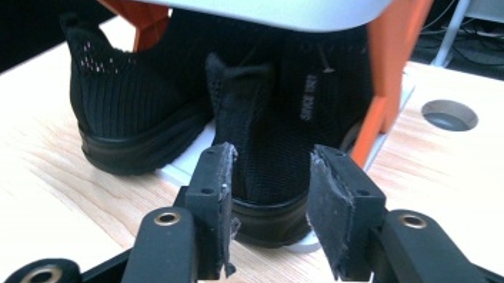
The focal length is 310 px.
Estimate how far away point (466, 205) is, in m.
0.236
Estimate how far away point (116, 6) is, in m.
0.261
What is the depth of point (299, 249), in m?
0.218
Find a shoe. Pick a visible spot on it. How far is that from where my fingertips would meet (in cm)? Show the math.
Where the fingertips would meet: at (270, 183), depth ≈ 11.2 cm
Shoe: at (291, 107), depth ≈ 20.7 cm
Forward = object depth - fingertip depth = 20.7 - 11.2 = 9.5 cm
Right of the fingertips ≈ 2.2 cm
Down from the fingertips ≈ -4.4 cm
Total distance = √(forward² + right² + down²) = √(9.5² + 2.2² + (-4.4)²) = 10.7 cm
